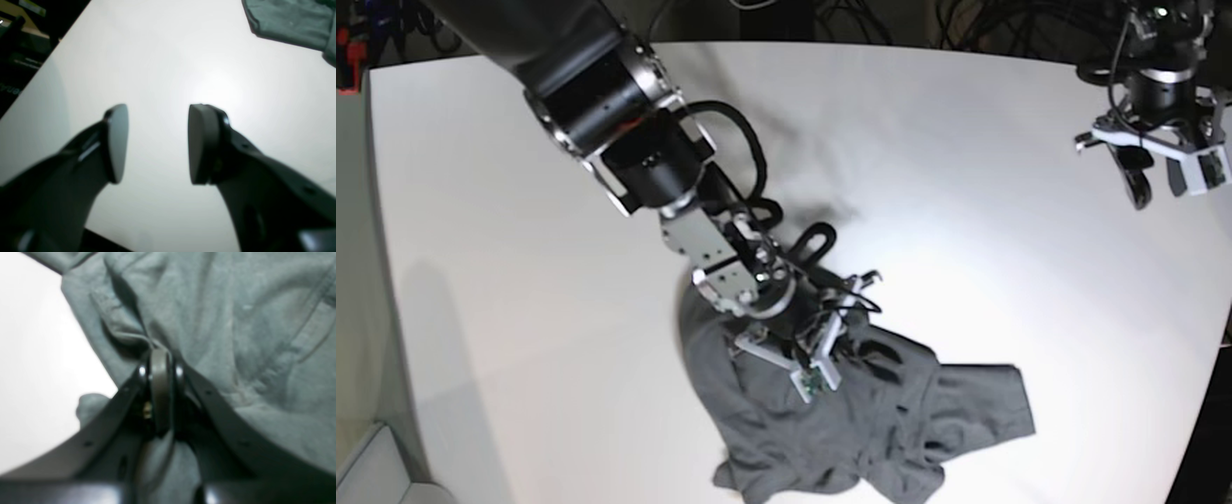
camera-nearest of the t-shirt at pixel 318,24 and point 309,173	point 309,173
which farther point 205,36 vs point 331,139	point 205,36
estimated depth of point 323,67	28 cm
